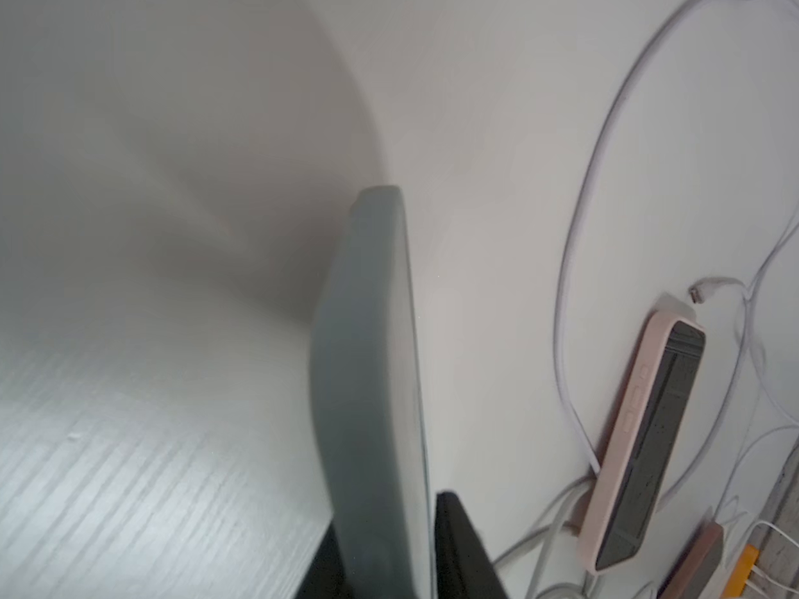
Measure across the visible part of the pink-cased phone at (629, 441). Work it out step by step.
Actual size ~ 15.0 cm
Edge pixels: (581, 563), (679, 316)
Size in pixels = sqrt((679 - 581)**2 + (563 - 316)**2) = 266 px
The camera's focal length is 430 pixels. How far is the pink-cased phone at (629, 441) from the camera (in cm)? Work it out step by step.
Depth = focal length * actual size / size in pixels = 430 * 15.0 / 266 = 24.2 cm
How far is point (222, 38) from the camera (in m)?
0.100
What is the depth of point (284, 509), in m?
0.143
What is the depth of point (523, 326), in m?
0.194
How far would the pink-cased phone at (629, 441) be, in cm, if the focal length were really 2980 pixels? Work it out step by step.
Depth = focal length * actual size / size in pixels = 2980 * 15.0 / 266 = 168.0 cm
